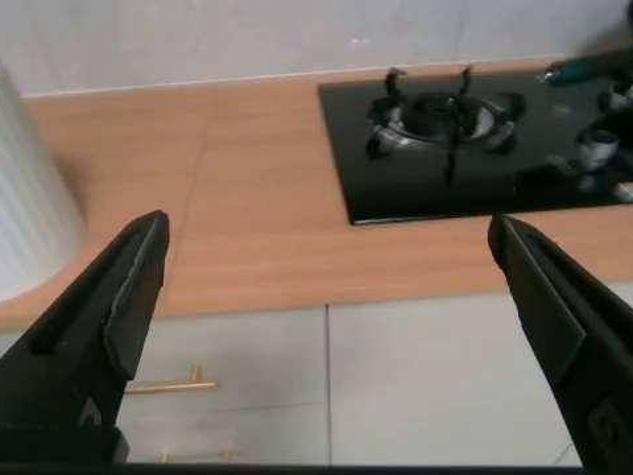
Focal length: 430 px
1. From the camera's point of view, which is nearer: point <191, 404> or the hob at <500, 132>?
Point <191, 404> sits closer.
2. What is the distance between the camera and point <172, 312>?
That's 41.0 cm.
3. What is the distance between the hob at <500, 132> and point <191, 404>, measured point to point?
Close to 59.2 cm.
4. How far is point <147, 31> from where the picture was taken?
I'd say 79.6 cm.
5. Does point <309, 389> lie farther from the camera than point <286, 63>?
No.
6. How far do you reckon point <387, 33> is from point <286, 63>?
That's roughly 20.7 cm.
